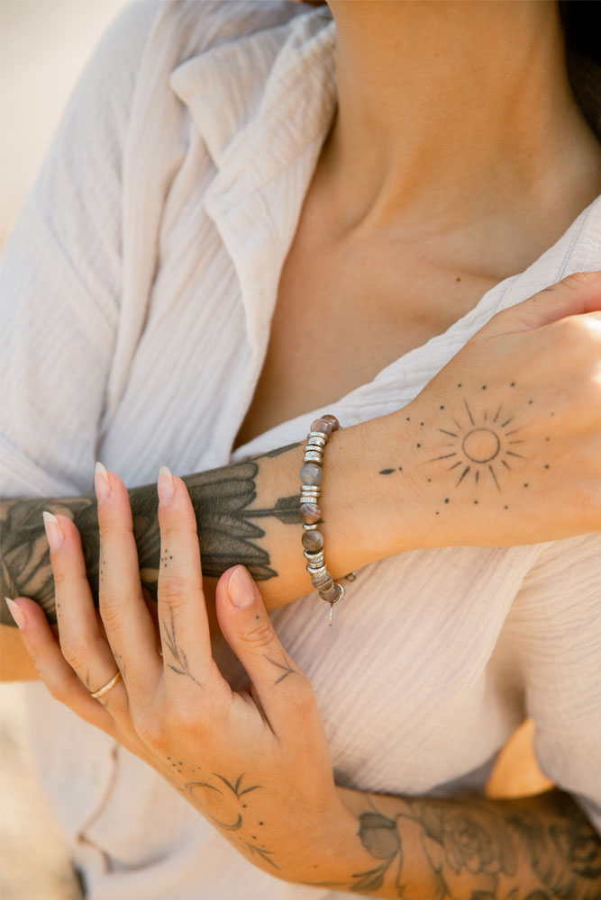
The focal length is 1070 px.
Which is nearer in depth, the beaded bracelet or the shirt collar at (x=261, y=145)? The beaded bracelet.
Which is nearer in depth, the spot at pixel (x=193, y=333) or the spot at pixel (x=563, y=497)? The spot at pixel (x=563, y=497).
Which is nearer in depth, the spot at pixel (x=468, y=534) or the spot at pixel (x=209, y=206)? The spot at pixel (x=468, y=534).
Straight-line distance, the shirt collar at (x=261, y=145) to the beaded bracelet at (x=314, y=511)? Around 0.161 m.
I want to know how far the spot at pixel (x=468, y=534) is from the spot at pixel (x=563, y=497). About 0.031 m, straight-line.
